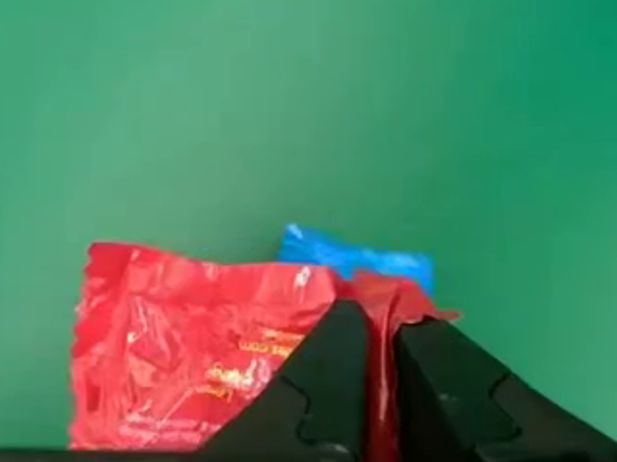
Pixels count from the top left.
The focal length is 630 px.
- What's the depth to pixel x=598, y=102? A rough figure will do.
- 16 cm
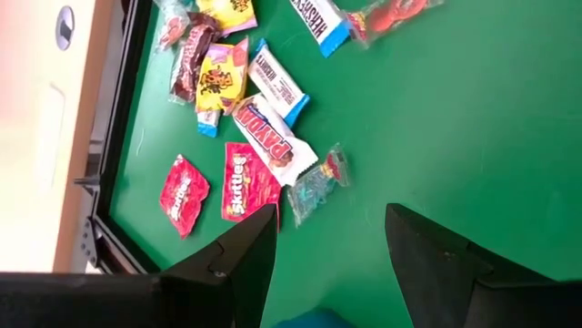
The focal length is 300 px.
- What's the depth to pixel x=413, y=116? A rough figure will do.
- 22 cm
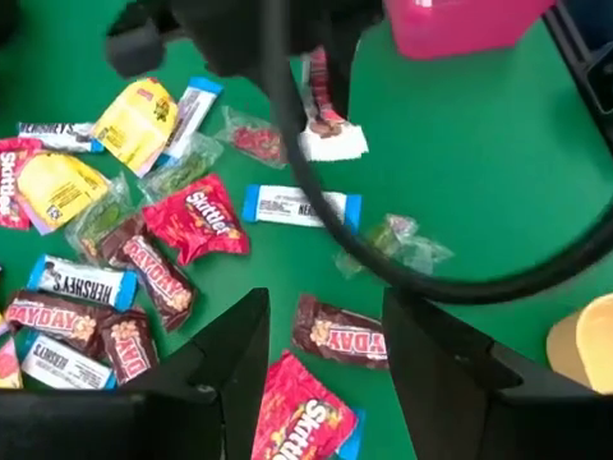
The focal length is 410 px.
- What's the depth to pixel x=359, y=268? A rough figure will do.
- 32 cm
